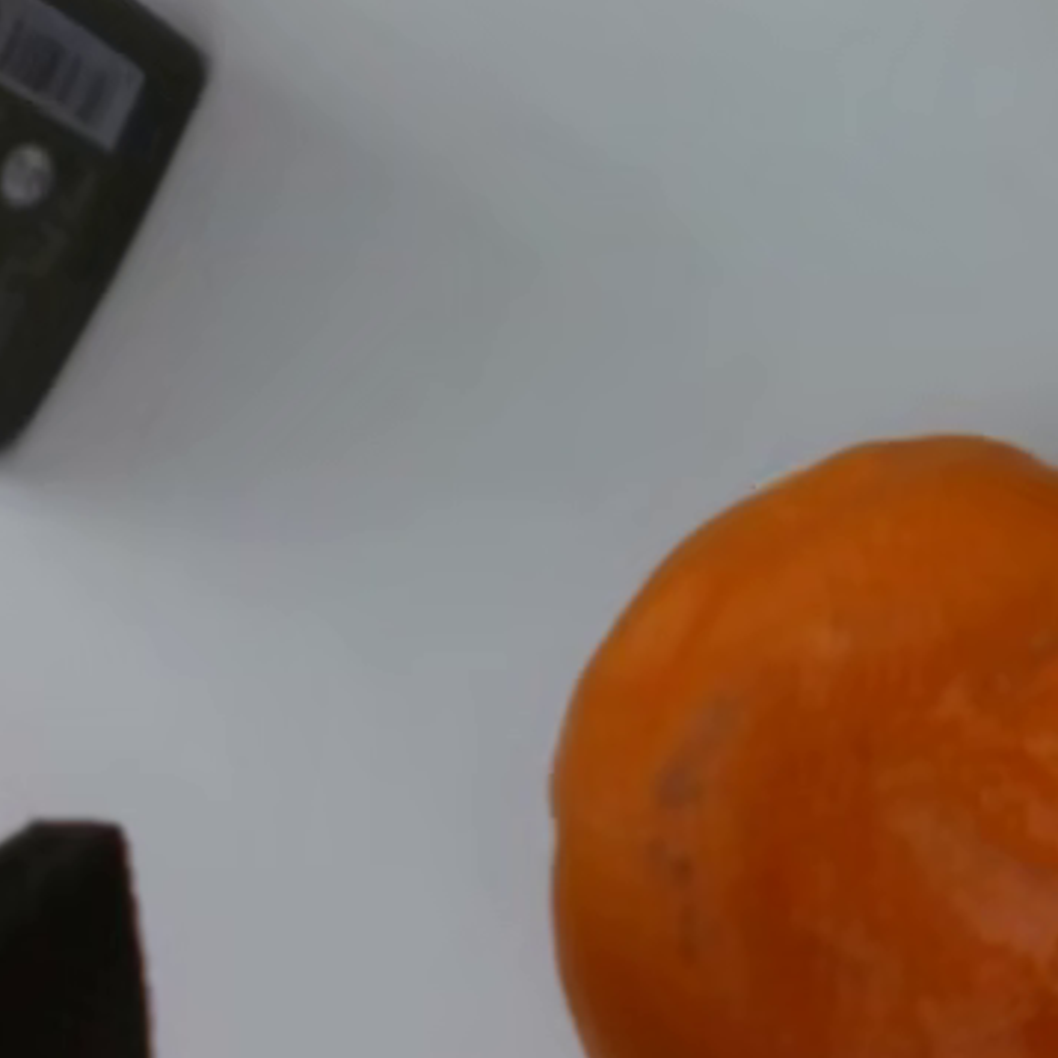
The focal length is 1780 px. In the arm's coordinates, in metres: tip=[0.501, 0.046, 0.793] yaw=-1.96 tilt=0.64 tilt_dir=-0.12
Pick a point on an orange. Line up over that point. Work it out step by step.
Orange: pixel (979, 801)
Spot straight below the gripper: (905, 905)
Error right in the picture ≈ 0.006 m
Error up in the picture ≈ 0.008 m
Picture right, in the arm's axes = (cos(yaw), sin(yaw)) = (cos(-1.96), sin(-1.96)) = (-0.379, -0.925)
Picture up, in the arm's axes = (-sin(yaw), cos(yaw)) = (0.925, -0.379)
Move = error right × picture right + error up × picture up = 0.006 × (-0.379, -0.925) + 0.008 × (0.925, -0.379) = (0.005, -0.009) m
Target = tip + move = (0.501, 0.046) + (0.005, -0.009) = (0.506, 0.037) m
Distance to move = √(0.005² + (-0.009)²) = 0.010 m
Lined up before moving (within 0.02 m)? 0.010 < 0.02, so yes
